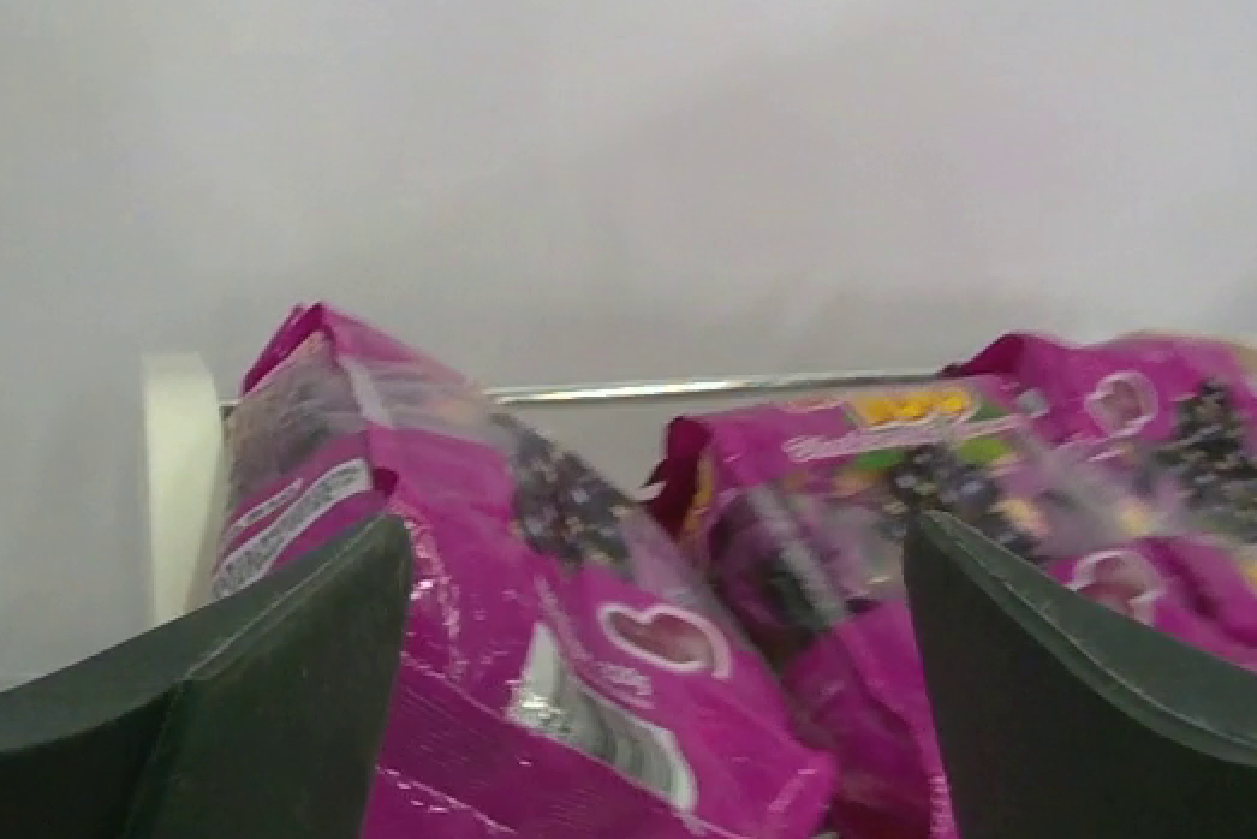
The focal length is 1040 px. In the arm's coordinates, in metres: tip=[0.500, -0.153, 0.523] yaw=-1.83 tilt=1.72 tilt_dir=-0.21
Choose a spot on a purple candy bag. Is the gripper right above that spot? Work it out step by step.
Purple candy bag: at (599, 801)
Where the gripper would land: (558, 730)
Error right in the image ≈ 0.012 m
Error up in the image ≈ -0.005 m
Image right, in the arm's axes = (cos(yaw), sin(yaw)) = (cos(-1.83), sin(-1.83)) = (-0.256, -0.967)
Image up, in the arm's axes = (-sin(yaw), cos(yaw)) = (0.967, -0.256)
Move = error right × image right + error up × image up = 0.012 × (-0.256, -0.967) + (-0.005) × (0.967, -0.256) = (-0.008, -0.010) m
Goal = tip + move = (0.500, -0.153) + (-0.008, -0.010) = (0.492, -0.163) m
Distance to move = √((-0.008)² + (-0.010)²) = 0.013 m
Lined up (within 0.02 m)? 0.013 < 0.02, so yes
